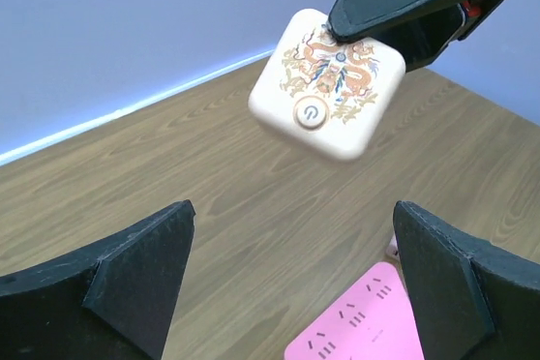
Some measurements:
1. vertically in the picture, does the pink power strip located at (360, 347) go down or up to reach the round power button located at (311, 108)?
up
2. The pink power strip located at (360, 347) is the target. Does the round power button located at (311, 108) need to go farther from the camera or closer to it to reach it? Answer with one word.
farther
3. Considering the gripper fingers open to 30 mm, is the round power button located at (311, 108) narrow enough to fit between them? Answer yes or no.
yes
